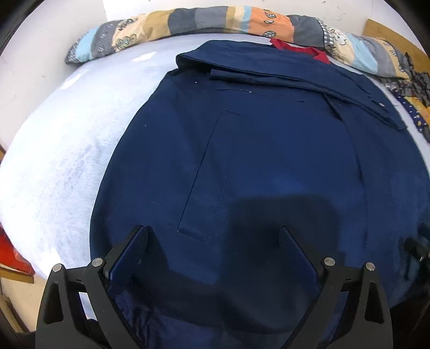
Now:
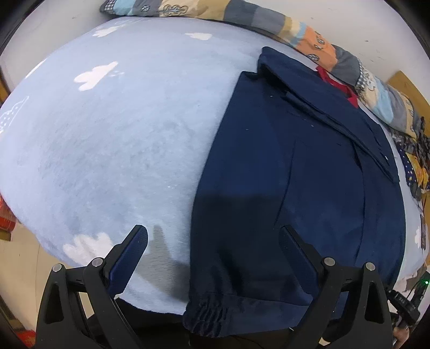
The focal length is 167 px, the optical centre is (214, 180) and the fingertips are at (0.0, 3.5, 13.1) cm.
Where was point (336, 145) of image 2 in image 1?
[294, 102]
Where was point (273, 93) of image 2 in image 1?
[200, 78]
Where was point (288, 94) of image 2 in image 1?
[213, 71]
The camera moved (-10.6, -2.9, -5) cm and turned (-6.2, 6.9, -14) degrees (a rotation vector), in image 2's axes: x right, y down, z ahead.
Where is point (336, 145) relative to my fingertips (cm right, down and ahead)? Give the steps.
Same point in image 1: (294, 102)
Lens distortion: too large to triangulate
Estimated depth ≈ 21.8 cm
Right of the camera ≈ 20.2 cm
Down from the camera ≈ -5.8 cm
From the fingertips = (right, down, depth) − fingertips = (20.2, -5.8, 21.8) − (0.0, 3.5, 13.1) = (20.2, -9.3, 8.7) cm
Would closing now pinch that exact spot? no
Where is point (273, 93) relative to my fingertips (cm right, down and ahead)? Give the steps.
Same point in image 1: (200, 78)
Lens distortion: too large to triangulate
Estimated depth ≈ 22.9 cm
Right of the camera ≈ 9.6 cm
Down from the camera ≈ -13.9 cm
From the fingertips = (right, down, depth) − fingertips = (9.6, -13.9, 22.9) − (0.0, 3.5, 13.1) = (9.6, -17.4, 9.8) cm
Would closing now pinch that exact spot? no
